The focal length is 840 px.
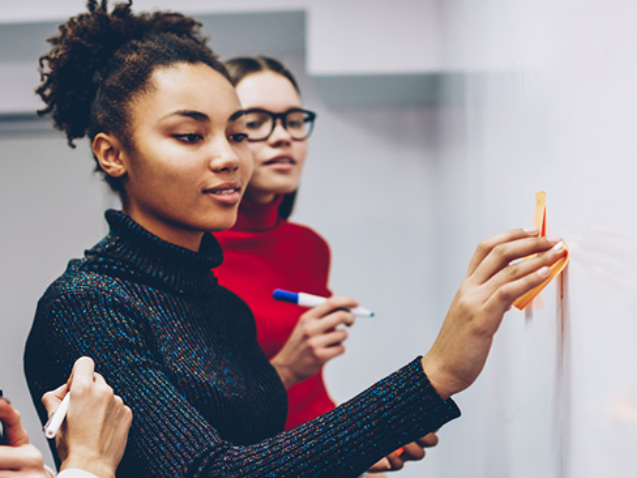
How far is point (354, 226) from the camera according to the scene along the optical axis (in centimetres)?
269

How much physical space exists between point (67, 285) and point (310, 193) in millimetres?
1813

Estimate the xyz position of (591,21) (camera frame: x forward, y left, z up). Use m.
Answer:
(0.81, -0.26, 0.21)

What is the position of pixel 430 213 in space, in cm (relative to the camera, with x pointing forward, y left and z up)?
(265, -35, 8)

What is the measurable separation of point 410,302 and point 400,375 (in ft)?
6.03

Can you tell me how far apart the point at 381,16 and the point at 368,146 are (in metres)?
0.46

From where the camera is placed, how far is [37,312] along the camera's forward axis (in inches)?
37.0

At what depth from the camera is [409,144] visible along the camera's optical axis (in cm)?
269

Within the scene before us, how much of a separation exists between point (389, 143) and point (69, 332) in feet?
6.30

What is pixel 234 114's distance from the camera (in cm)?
104

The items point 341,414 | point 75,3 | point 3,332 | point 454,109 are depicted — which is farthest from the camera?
point 3,332

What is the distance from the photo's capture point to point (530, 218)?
1085 millimetres

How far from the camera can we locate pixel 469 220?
176 centimetres

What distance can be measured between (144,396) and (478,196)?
0.94m

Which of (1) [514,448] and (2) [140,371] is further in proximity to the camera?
(1) [514,448]

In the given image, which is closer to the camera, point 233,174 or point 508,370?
point 233,174

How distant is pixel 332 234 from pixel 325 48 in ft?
2.00

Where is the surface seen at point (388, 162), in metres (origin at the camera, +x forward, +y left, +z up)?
(2.69, -0.22, 0.24)

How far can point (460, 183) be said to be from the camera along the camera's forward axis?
1937mm

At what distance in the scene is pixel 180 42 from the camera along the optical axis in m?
1.06

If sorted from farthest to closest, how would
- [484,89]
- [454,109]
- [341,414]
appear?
1. [454,109]
2. [484,89]
3. [341,414]

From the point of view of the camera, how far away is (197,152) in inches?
39.1

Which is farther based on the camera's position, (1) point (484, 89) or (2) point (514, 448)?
(1) point (484, 89)
